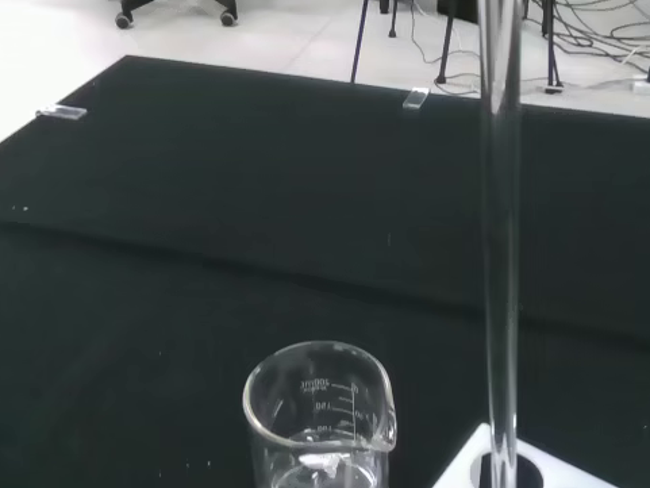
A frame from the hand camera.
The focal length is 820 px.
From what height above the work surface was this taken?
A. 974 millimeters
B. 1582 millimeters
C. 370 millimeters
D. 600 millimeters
C
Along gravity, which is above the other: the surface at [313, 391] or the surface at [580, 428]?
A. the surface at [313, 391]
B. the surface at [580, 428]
A
